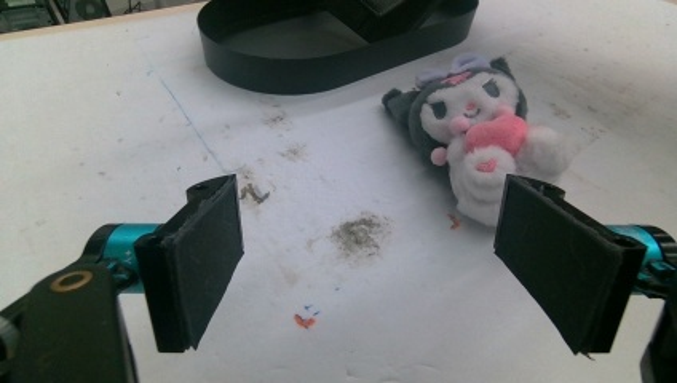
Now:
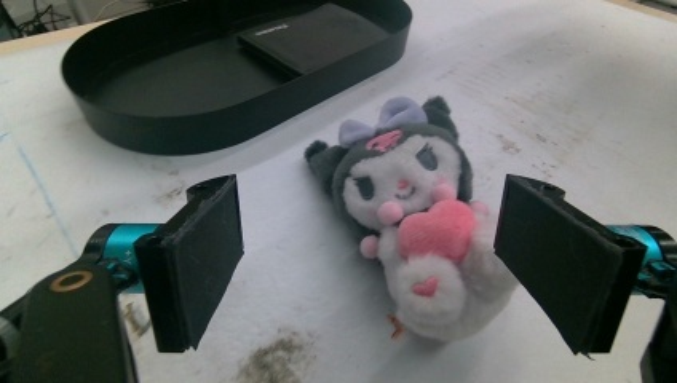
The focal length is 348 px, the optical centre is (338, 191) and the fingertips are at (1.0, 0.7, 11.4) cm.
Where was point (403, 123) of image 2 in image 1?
[471, 68]
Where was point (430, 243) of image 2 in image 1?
[492, 138]
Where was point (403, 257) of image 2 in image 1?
[468, 150]
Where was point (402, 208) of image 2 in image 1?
[468, 121]
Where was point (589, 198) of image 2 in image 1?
[634, 157]
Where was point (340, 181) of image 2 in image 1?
[418, 107]
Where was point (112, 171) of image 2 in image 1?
[229, 100]
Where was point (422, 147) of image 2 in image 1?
[488, 81]
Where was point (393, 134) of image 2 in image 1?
[463, 74]
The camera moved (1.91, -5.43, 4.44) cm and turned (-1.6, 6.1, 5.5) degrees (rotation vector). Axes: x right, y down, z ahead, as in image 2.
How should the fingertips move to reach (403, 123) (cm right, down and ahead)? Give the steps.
Match in image 1: (471, 68)
Lens distortion: small
Corrected for the turn = (471, 68) rotated by (1.6, -6.1, -5.5) degrees = (419, 51)
Shift in y = 51 - 123 = -72 px
Pixels from centre = 51 - 191 = -140 px
Depth = (focal length * move down - pixels from centre * move ahead) / shift = (348 * (-5.43) - (-140) * 4.44) / (-72) = (-1889.64 - (-621.6)) / (-72) = -1268.04 / (-72) = 17.6 cm
Right of the camera = (x - centre x) * depth / focal length = (403 - 338) * 17.6 / 348 = 3.3 cm
Down from the camera = (y - centre y) * depth / focal length = (123 - 191) * 17.6 / 348 = -3.4 cm
Offset = (right, down, depth) - fingertips = (3.3, -3.4, 17.6) - (1.0, 0.7, 11.4) = (2.3, -4.1, 6.2) cm
If I closed now, would that point be between the fingertips? no
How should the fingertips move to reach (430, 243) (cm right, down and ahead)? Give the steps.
Match in image 1: (492, 138)
Lens distortion: small
Corrected for the turn = (492, 138) rotated by (1.6, -6.1, -5.5) degrees = (444, 118)
Shift in y = 118 - 243 = -125 px
Pixels from centre = 118 - 191 = -73 px
Depth = (focal length * move down - pixels from centre * move ahead) / shift = (348 * (-5.43) - (-73) * 4.44) / (-125) = (-1889.64 - (-324.12)) / (-125) = -1565.52 / (-125) = 12.5 cm
Right of the camera = (x - centre x) * depth / focal length = (430 - 338) * 12.5 / 348 = 3.3 cm
Down from the camera = (y - centre y) * depth / focal length = (243 - 191) * 12.5 / 348 = 1.9 cm
Offset = (right, down, depth) - fingertips = (3.3, 1.9, 12.5) - (1.0, 0.7, 11.4) = (2.3, 1.2, 1.1) cm
If I closed now, would that point be between the fingertips? maybe
